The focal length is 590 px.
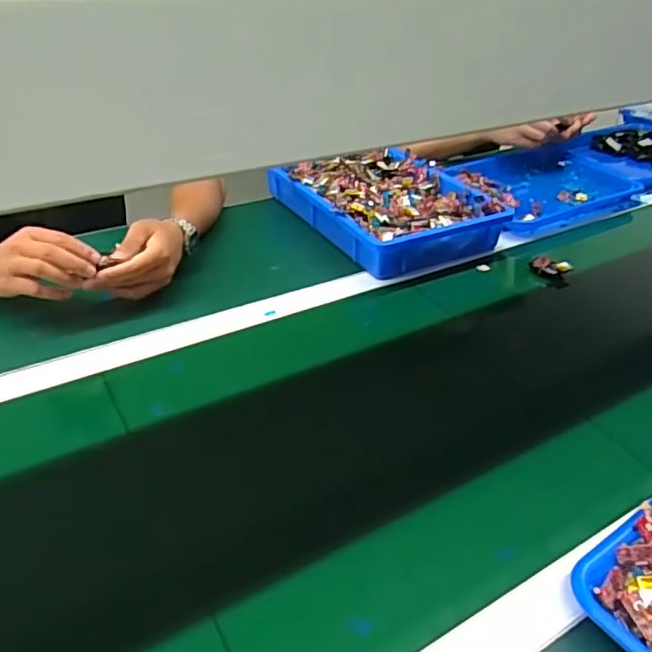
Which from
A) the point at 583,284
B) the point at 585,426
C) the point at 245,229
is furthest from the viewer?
the point at 583,284

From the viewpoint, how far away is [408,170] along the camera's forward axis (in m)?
1.001

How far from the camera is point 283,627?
41.8 centimetres

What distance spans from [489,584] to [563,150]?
1020mm

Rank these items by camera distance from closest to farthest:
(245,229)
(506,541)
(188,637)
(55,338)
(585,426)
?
(188,637) → (506,541) → (585,426) → (55,338) → (245,229)

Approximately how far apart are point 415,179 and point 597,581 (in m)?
0.697

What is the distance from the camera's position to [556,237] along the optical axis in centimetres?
95.2

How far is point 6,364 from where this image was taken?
67.2cm

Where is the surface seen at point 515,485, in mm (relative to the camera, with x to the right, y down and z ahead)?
(175, 147, 545)

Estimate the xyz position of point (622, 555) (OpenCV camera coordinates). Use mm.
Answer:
(221, 171, 439)

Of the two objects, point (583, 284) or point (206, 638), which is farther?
point (583, 284)

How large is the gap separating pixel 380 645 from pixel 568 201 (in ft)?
2.767

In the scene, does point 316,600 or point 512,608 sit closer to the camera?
point 316,600

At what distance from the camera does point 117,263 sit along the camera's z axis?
669 mm

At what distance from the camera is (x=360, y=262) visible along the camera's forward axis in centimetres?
80.6

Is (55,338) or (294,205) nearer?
(55,338)

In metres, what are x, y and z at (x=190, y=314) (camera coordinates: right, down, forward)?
(-0.167, -0.014, 0.728)

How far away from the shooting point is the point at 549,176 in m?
1.133

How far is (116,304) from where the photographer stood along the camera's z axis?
0.726m

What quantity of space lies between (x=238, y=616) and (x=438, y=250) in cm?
55.3

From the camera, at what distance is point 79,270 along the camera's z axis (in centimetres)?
64.7

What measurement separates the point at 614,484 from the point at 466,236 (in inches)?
15.74

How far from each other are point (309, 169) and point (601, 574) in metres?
0.731
